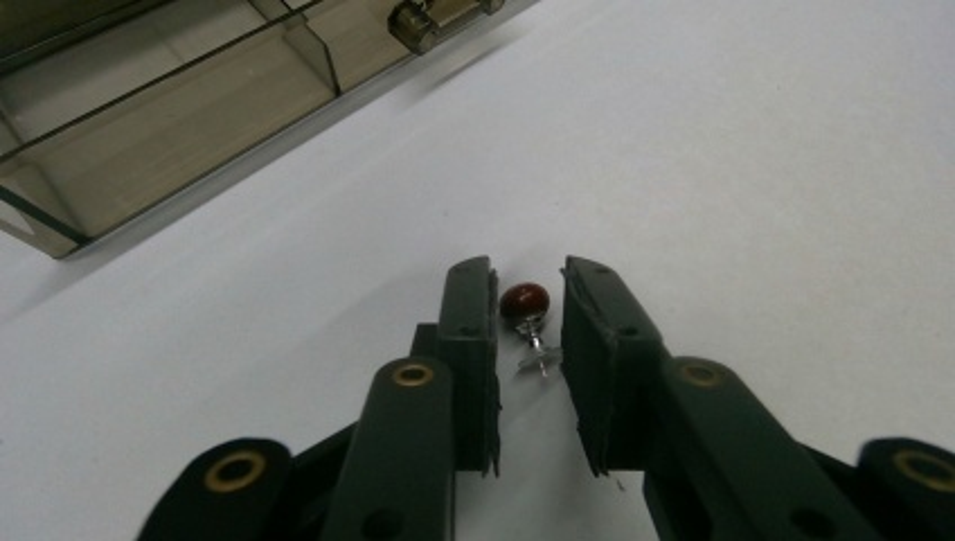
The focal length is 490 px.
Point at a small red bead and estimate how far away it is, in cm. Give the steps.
Position in the image: (525, 298)
Opposite edges: (501, 300), (548, 300)
Size in the image = 548 - 501 = 47 px
Actual size: about 1.0 cm
Depth = focal length * actual size / size in the image = 490 * 1.0 / 47 = 10.4 cm
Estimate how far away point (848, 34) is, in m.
0.160
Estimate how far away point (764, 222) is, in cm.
13.0
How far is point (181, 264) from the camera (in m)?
0.118
